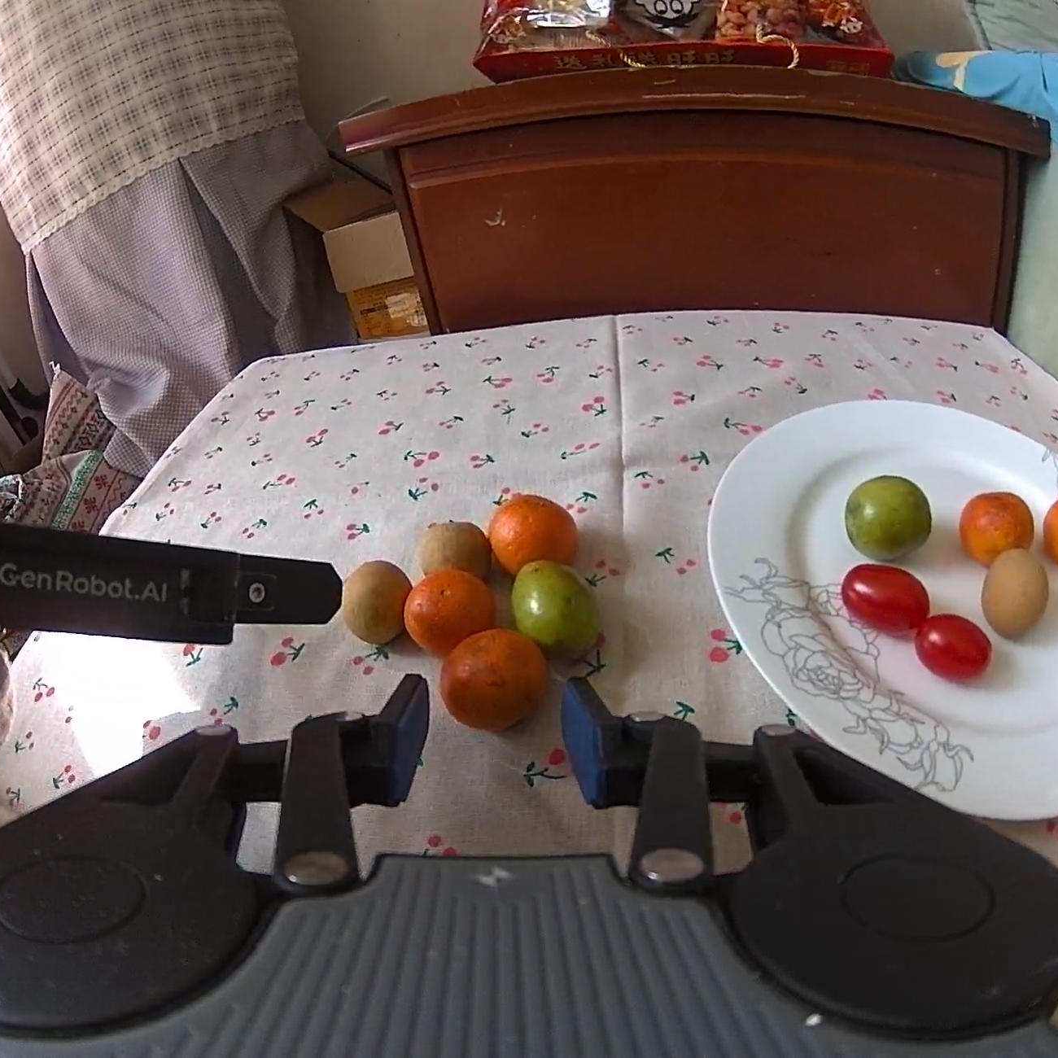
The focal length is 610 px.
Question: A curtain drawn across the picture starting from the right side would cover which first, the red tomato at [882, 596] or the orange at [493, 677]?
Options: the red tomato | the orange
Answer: the red tomato

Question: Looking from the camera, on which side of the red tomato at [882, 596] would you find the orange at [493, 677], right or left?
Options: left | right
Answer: left

